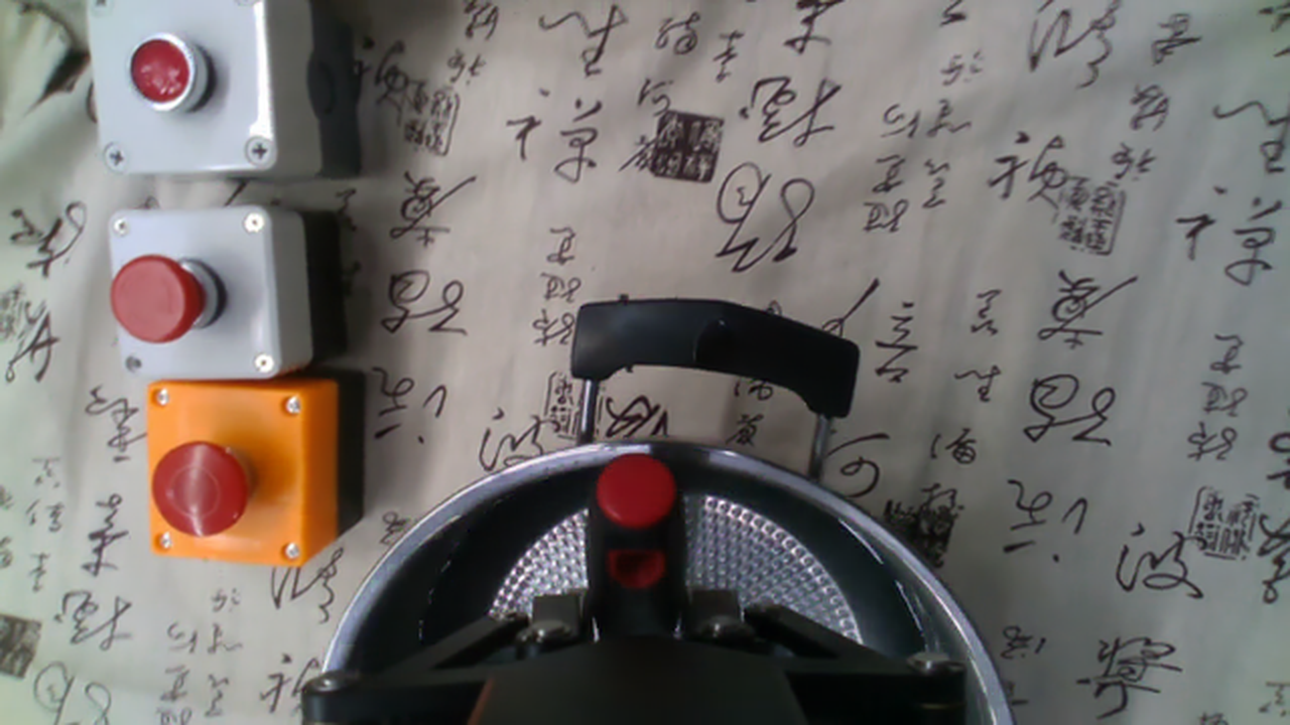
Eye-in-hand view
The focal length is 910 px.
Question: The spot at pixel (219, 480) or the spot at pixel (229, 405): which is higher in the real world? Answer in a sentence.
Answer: It's the spot at pixel (219, 480).

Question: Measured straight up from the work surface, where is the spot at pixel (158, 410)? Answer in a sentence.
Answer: Its height is 61mm.

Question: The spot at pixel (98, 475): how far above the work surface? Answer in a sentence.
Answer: It's 0mm up.

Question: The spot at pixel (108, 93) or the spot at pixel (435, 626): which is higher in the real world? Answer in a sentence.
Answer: It's the spot at pixel (108, 93).

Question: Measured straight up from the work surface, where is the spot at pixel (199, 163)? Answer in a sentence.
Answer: Its height is 77mm.

